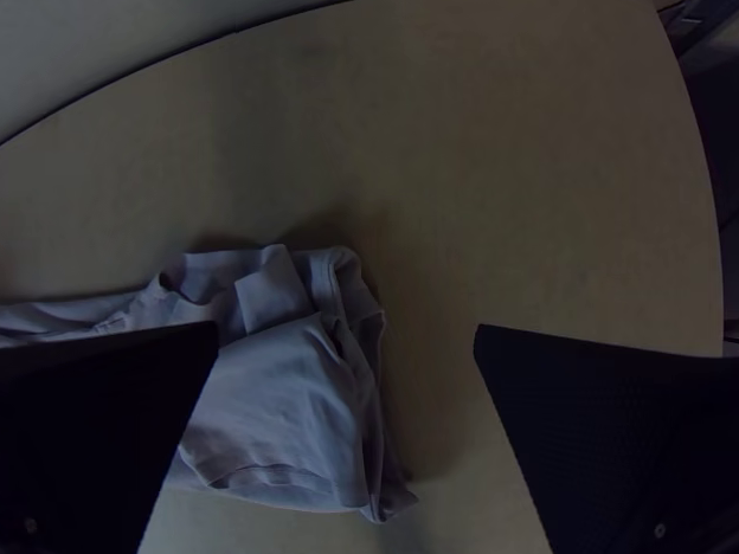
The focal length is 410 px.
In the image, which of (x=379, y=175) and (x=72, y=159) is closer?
(x=379, y=175)

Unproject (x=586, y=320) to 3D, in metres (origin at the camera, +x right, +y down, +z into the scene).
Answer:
(0.160, 0.035, 0.269)

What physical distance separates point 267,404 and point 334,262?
111mm

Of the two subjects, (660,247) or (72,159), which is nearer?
(660,247)

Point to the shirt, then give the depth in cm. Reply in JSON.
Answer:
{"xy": [278, 399], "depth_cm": 26.7}

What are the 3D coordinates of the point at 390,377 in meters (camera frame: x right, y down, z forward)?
(0.015, 0.073, 0.291)

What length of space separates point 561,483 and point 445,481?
254mm

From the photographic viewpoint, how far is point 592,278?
266 mm

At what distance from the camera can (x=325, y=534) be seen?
0.311 meters

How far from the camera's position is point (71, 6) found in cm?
19.6

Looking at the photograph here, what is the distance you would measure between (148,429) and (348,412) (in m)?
0.196

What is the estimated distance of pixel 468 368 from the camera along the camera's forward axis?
28.3cm

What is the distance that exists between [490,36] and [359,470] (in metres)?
0.328

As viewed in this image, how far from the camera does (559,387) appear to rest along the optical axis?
0.072m

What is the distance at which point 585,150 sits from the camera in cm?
25.8

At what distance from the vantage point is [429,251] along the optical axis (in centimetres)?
27.9

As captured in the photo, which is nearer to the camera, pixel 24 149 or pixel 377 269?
pixel 377 269

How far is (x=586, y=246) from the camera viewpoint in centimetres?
26.5
